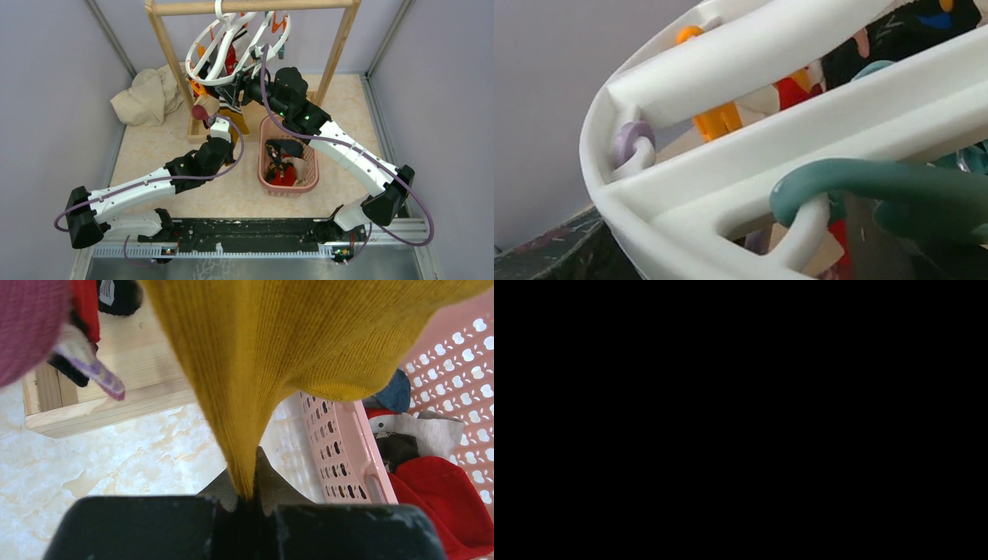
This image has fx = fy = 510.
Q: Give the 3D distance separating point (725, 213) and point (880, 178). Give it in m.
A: 0.029
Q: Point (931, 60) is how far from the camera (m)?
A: 0.089
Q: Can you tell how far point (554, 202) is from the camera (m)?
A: 0.794
